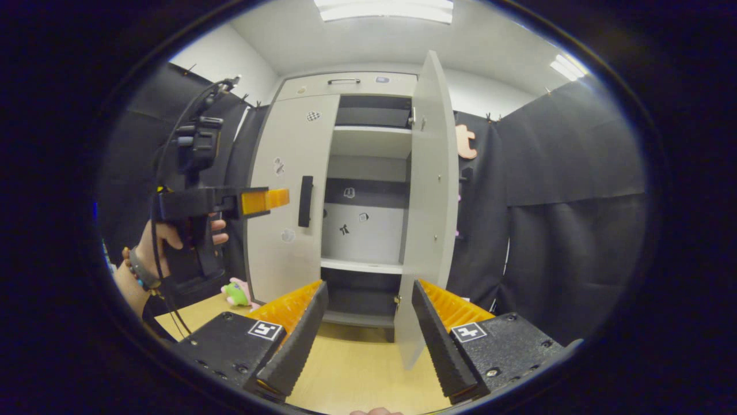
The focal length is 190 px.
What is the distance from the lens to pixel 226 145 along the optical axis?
2.821 ft

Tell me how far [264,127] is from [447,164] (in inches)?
22.67

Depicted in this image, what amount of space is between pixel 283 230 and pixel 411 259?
1.138 feet

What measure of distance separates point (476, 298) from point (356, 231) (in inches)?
35.15

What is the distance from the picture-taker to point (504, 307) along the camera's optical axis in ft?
2.499

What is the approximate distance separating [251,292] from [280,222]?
1.072ft

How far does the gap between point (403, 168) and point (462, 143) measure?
0.535 metres

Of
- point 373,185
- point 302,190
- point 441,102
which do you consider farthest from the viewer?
point 373,185

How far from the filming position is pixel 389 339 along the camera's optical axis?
528mm

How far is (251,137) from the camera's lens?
93.1 cm

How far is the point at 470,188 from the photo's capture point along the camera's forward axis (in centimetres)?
92.2

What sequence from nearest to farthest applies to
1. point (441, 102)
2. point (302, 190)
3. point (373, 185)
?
point (441, 102) < point (302, 190) < point (373, 185)

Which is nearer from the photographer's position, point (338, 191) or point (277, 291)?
point (277, 291)

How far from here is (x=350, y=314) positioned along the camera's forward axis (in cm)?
53.4

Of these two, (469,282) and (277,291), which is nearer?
(277,291)

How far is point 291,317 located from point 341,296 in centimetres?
65.4

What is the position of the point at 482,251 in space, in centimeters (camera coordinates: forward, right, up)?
(89.0, 64.0, -25.5)

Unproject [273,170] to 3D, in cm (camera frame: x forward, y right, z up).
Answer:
(46.8, -28.1, 13.7)

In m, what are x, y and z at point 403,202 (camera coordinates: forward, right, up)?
(0.747, 0.137, 0.044)

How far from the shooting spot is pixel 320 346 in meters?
0.457

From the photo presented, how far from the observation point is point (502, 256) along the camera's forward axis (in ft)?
2.821

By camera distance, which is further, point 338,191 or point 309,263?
point 338,191

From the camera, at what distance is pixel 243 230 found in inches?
18.64
